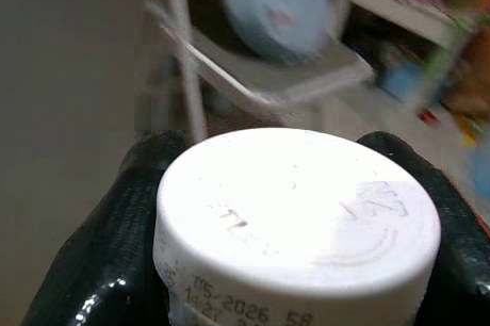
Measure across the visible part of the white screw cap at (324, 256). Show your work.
Actual size ~ 3.8 cm
Edges: (152, 256), (436, 256)
Size in the image = 436 - 152 = 284 px
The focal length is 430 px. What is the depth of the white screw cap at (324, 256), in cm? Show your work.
Depth = focal length * actual size / size in the image = 430 * 3.8 / 284 = 5.8 cm
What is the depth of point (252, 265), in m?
0.053
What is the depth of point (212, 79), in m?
0.860
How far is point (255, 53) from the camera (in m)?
0.912
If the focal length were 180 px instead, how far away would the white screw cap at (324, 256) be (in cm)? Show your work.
Depth = focal length * actual size / size in the image = 180 * 3.8 / 284 = 2.4 cm
